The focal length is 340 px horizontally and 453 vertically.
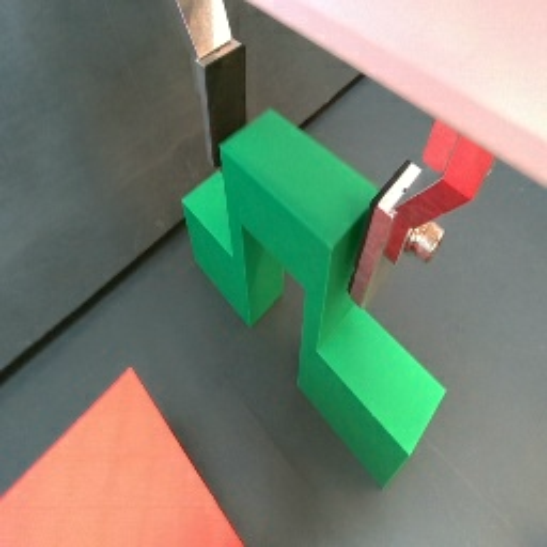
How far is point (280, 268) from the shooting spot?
20.9cm

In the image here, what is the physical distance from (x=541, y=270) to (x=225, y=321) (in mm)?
221

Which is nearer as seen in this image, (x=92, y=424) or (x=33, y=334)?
(x=92, y=424)

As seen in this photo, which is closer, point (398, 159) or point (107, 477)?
point (107, 477)

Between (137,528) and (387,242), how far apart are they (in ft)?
0.38

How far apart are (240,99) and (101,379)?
0.484 feet

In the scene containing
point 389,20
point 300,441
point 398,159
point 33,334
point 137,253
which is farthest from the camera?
point 398,159

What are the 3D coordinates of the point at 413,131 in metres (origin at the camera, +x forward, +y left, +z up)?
(0.310, -0.136, 0.101)

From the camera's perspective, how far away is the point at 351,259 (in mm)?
133

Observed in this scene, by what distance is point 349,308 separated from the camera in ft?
0.54

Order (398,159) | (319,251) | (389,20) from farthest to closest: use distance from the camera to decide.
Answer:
(398,159)
(319,251)
(389,20)

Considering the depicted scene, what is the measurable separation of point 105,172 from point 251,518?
0.600 feet

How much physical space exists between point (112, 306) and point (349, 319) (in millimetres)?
158

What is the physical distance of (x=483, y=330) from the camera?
0.21 meters

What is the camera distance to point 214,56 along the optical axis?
152 mm

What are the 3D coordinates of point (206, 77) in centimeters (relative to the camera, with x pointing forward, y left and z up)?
(15.2, 2.8, 6.8)

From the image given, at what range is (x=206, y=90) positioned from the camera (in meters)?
0.15

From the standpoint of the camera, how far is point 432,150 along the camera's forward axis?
10.2 centimetres

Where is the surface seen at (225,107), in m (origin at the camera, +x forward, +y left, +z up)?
(0.165, 0.021, 0.062)

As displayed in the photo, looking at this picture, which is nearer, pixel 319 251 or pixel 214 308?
pixel 319 251

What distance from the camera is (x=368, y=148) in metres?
0.30

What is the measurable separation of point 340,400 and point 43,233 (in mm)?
190

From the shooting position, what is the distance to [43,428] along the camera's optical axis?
189 mm
